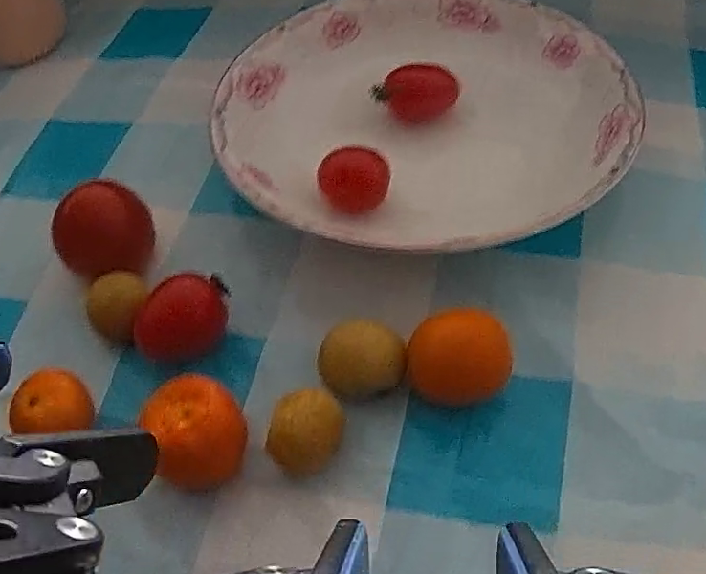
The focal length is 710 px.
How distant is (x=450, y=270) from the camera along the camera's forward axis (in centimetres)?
27.7

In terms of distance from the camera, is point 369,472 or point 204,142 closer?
point 369,472

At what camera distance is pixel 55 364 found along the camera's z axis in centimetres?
26.6

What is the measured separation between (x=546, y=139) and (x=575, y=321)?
0.309 ft

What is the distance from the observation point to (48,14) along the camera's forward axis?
15.43 inches

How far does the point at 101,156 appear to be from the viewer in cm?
34.0

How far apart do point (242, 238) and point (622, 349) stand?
0.521 feet

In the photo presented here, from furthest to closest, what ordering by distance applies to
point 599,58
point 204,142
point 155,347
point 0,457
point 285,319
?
point 204,142 > point 599,58 > point 285,319 > point 155,347 > point 0,457

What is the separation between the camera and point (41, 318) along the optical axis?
281 mm

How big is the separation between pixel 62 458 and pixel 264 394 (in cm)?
11.3

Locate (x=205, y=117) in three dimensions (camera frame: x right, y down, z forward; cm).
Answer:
(-7.5, -8.7, 34.9)

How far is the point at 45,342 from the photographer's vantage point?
273mm

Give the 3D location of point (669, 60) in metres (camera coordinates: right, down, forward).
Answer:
(0.168, -0.129, 0.349)

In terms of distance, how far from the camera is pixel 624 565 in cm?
19.8

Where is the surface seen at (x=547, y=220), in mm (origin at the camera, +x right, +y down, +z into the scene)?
(67, -24, 241)

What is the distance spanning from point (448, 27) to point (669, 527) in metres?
0.26

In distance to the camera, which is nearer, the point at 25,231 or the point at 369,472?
the point at 369,472

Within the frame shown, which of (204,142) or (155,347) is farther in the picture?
(204,142)

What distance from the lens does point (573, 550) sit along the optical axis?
20.3 centimetres

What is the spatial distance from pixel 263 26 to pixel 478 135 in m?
0.16

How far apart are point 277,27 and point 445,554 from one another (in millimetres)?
253

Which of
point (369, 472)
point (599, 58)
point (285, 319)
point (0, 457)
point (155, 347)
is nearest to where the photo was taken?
point (0, 457)

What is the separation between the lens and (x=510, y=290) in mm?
267
